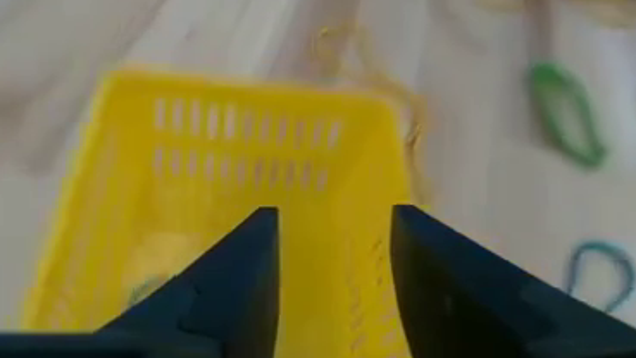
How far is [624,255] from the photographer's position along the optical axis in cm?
28.0

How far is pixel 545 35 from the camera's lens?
385 mm

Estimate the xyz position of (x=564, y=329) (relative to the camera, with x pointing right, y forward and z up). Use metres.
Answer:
(0.027, 0.065, -0.017)

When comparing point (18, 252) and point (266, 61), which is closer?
point (18, 252)

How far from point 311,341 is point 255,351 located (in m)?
0.156

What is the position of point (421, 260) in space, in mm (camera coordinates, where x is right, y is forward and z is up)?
(16, 90, -13)

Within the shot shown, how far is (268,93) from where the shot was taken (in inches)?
8.78

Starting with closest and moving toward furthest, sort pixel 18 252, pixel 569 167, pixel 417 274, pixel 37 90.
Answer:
pixel 417 274, pixel 18 252, pixel 37 90, pixel 569 167

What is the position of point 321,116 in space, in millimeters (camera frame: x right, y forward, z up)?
(1, 234, 27)

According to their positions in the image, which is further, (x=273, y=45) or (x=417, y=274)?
(x=273, y=45)

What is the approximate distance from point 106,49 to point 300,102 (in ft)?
0.460

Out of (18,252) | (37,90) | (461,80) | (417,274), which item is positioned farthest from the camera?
(461,80)

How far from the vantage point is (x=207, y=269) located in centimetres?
7.8

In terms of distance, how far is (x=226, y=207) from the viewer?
24.9 cm

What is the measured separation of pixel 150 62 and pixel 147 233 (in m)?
0.112

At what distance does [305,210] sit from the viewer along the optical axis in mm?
257

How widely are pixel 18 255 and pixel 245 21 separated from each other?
189 mm

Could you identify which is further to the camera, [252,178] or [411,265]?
[252,178]

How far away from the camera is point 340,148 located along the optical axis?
0.801 ft

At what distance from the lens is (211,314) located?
0.066 meters

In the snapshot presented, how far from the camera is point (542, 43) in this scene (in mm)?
377

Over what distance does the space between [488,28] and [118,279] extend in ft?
0.951
